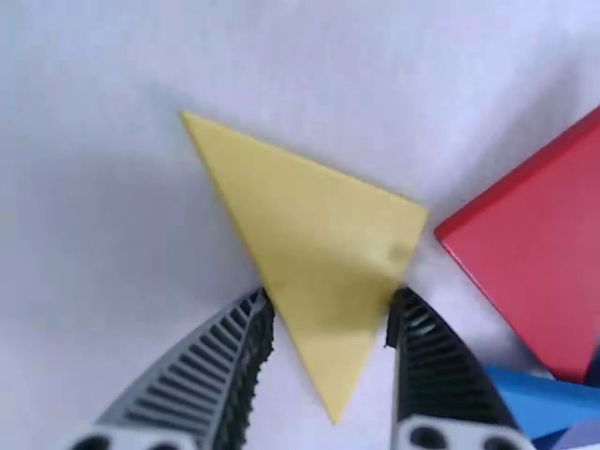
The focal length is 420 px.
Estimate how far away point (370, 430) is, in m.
0.128
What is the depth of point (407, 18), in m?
0.106
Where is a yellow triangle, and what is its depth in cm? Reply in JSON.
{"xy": [309, 254], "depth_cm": 11.6}
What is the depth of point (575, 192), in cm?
11.0
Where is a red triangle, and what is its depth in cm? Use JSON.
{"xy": [534, 254], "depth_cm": 11.4}
